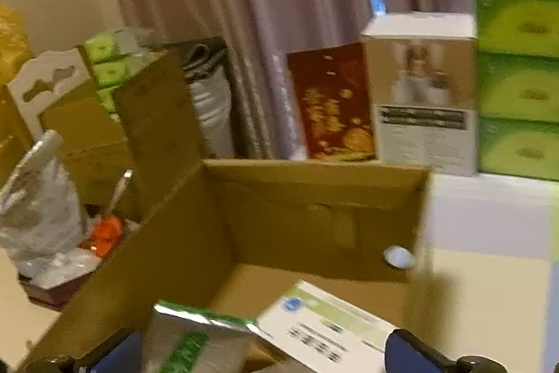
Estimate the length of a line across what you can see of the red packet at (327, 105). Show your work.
Physical size ≈ 8.7 cm
Endpoints: (299, 110), (369, 99)
Apparent size = √((369 - 299)² + (110 - 99)²) = 71 px
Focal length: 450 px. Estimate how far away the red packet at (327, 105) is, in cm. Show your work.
Depth = focal length × physical size / apparent size = 450 × 8.7 / 71 = 55.1 cm
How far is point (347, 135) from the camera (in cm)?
56.4
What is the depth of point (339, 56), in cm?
49.7
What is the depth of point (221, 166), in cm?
39.9
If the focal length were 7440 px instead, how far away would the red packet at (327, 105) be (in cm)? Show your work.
Depth = focal length × physical size / apparent size = 7440 × 8.7 / 71 = 911.7 cm
